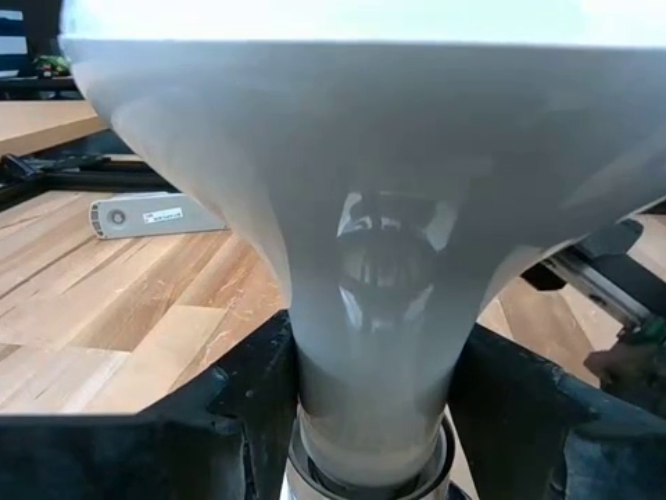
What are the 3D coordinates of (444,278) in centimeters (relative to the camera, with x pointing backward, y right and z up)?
(-6.5, 1.6, -0.4)

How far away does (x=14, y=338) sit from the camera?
279 mm

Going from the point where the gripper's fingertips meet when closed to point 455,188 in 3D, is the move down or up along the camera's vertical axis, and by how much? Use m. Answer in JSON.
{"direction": "up", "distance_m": 0.027}

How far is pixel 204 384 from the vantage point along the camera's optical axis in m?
0.069

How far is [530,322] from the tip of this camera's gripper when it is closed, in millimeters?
223

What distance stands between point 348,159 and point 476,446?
0.063m

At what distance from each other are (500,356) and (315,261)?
0.127 ft

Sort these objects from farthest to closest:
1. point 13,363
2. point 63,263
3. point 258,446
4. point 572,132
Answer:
point 63,263 > point 13,363 > point 258,446 > point 572,132

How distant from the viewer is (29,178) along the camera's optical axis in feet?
1.729

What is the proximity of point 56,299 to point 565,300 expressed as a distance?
0.368 metres

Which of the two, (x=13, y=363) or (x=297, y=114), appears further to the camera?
(x=13, y=363)

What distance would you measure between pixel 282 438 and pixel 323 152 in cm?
6.3

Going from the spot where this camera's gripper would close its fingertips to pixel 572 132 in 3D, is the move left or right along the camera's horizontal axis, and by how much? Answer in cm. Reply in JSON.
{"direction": "right", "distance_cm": 1.9}

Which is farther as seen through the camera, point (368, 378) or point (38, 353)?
point (38, 353)

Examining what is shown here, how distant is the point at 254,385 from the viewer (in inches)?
2.74

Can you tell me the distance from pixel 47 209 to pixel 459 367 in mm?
522

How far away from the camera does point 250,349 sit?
0.269 feet

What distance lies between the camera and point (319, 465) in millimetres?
98

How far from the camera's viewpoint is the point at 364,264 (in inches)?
2.52

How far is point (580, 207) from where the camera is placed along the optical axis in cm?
5.8

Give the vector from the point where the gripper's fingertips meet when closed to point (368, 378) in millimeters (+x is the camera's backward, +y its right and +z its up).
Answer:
(31, 0, -3)

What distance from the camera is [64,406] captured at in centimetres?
22.9

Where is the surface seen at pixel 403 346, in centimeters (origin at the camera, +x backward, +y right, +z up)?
(-7.4, 1.1, -1.6)

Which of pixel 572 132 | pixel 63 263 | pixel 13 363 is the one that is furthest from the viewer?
pixel 63 263

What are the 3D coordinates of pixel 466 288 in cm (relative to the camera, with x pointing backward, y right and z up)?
(-6.8, 2.0, -0.6)

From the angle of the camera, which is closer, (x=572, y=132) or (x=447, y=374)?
(x=572, y=132)

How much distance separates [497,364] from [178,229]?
0.386 m
